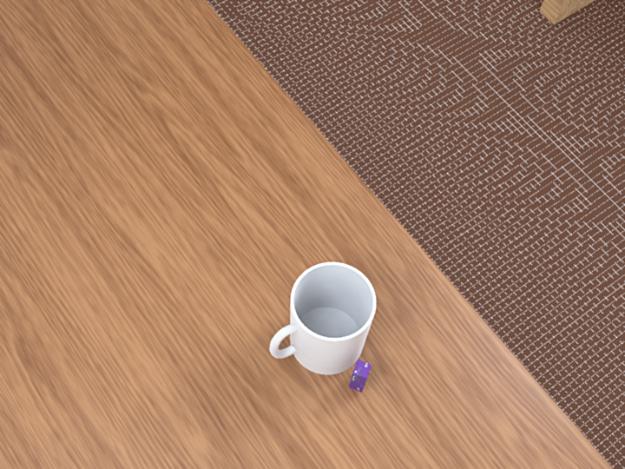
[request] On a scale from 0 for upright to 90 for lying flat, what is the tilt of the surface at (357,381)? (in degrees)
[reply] Approximately 0°.
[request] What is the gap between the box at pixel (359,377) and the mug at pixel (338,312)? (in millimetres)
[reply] Approximately 8 mm.
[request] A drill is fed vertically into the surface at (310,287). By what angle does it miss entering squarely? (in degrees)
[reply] Approximately 89°.
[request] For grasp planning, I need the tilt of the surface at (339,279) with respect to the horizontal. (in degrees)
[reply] Approximately 89°.
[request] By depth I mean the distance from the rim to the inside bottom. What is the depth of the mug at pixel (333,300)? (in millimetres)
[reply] Approximately 118 mm.
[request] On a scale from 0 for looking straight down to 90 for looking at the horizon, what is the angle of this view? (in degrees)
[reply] Approximately 28°.
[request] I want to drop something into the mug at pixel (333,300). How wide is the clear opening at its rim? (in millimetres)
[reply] Approximately 91 mm.
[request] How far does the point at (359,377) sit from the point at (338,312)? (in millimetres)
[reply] Approximately 114 mm.
